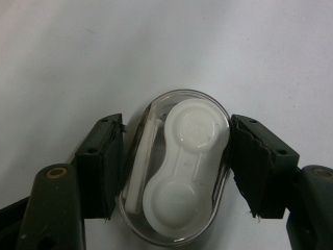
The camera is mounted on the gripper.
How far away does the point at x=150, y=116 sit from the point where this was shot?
3.6 inches
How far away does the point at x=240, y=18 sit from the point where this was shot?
5.0 inches
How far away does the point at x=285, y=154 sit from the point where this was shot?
2.7 inches
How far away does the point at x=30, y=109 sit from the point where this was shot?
4.1 inches
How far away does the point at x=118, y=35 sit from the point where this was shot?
4.6 inches
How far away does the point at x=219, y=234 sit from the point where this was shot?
4.0 inches
